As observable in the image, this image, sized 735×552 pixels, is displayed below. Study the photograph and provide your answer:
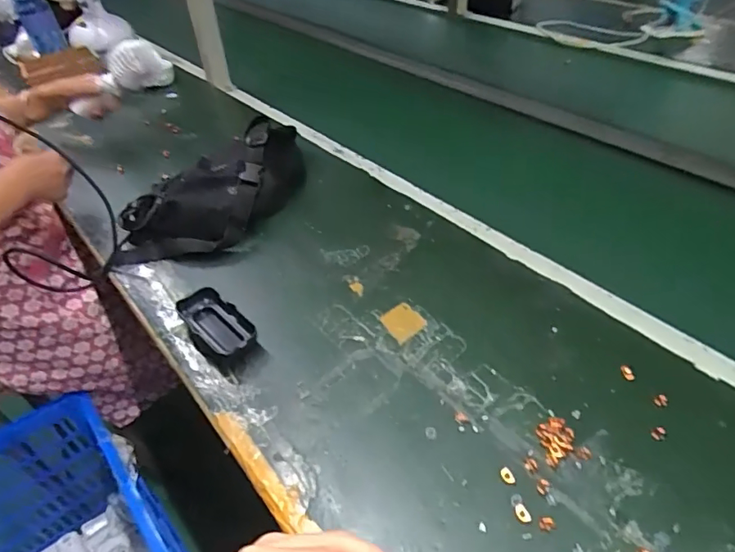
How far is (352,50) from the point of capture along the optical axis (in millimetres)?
1259

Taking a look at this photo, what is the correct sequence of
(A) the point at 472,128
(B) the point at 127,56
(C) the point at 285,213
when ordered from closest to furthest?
(C) the point at 285,213
(B) the point at 127,56
(A) the point at 472,128

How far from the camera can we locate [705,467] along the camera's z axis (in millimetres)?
451

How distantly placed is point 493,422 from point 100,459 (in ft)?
2.824

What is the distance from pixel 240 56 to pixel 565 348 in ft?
4.339

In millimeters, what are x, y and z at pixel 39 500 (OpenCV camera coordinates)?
(-631, 432, 994)

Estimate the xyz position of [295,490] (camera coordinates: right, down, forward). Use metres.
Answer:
(-0.065, 0.195, 0.471)

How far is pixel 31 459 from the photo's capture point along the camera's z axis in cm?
93.1

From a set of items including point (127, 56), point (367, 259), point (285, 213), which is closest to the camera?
point (367, 259)

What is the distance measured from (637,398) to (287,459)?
343mm

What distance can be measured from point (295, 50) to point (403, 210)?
0.838 meters

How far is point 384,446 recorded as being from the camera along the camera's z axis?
49.4cm

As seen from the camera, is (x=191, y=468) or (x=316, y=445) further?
(x=191, y=468)

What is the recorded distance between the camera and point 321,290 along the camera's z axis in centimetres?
64.1

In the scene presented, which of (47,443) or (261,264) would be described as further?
(47,443)

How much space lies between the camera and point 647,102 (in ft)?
3.697

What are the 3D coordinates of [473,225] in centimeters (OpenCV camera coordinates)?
(14.8, -7.0, 72.3)

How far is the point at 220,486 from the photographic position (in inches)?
46.85

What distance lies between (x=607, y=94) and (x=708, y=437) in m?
0.916

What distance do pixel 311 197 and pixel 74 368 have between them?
0.501 m

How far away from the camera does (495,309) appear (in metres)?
0.600

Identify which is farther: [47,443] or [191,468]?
[191,468]

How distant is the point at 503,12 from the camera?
1.439 meters
